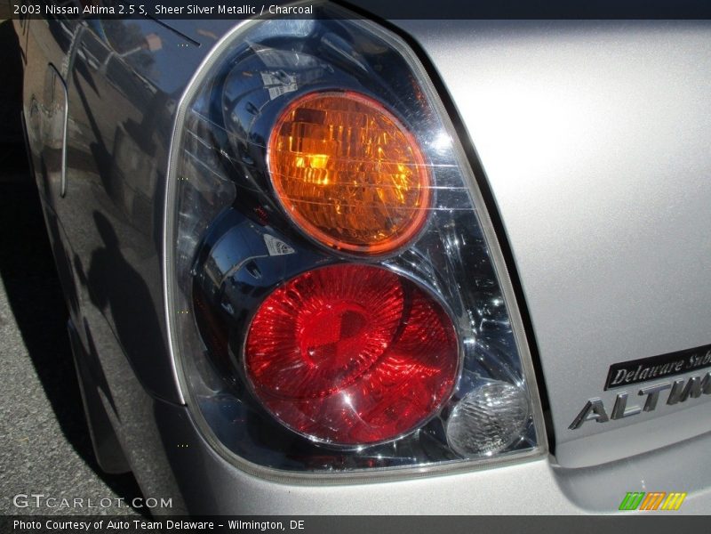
**Distance from camera to the tail light assembly: does it exceed 52 inches?**
No

**Depth-wise, which is further back, the spot at pixel (325, 279) or the spot at pixel (108, 140)? Reply in plain English.**
Between the spot at pixel (325, 279) and the spot at pixel (108, 140), the more distant from the lens is the spot at pixel (108, 140).

**Compute the depth of the red brake light lens @ (351, 355) in camera coordinates. [inches] Reply in plain English.**
The distance between the lens and the red brake light lens @ (351, 355) is 40.4 inches.

**What depth does the camera see the amber turn signal lens @ (349, 172) at? [inches] Reply in plain English.**
From the viewpoint of this photo, the amber turn signal lens @ (349, 172) is 38.7 inches away.

**I'm wondering how far the red brake light lens @ (351, 355) is from the tail light assembly @ (336, 262). [inches] Reply in plain English.**
From the tail light assembly @ (336, 262) to the red brake light lens @ (351, 355) it is 3.4 inches.

**What is the direct line distance between the amber turn signal lens @ (349, 172) and the spot at pixel (203, 133)? [inches] Reply in plain English.**
From the amber turn signal lens @ (349, 172) to the spot at pixel (203, 133) it is 5.2 inches.

**Compute the depth of the spot at pixel (203, 133) in camera coordinates. [inches] Reply in plain English.**
The spot at pixel (203, 133) is at a depth of 40.1 inches.

**Please report the distance between the lens and the spot at pixel (221, 155). [inches] Reply in plain English.**
The spot at pixel (221, 155) lies at roughly 39.9 inches from the camera.

